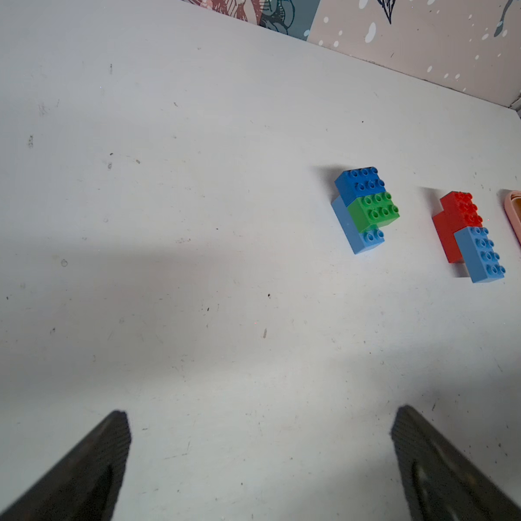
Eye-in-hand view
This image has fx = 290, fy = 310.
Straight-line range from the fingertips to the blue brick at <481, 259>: three hundred sixty-seven millimetres.
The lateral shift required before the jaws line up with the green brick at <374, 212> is one hundred twenty-three millimetres right.
